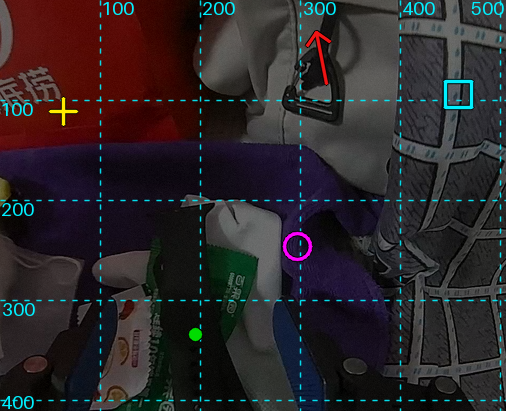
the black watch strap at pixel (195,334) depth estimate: 129 millimetres
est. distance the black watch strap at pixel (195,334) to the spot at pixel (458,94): 136 millimetres
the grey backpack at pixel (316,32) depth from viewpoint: 148 millimetres
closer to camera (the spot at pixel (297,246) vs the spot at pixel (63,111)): The spot at pixel (297,246)
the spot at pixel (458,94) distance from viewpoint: 88 millimetres
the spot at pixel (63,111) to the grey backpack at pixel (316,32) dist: 164 millimetres
